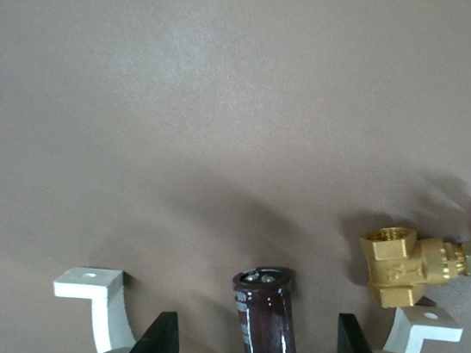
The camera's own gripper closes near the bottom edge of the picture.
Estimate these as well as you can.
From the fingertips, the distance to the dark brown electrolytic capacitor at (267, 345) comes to 0.3 in.
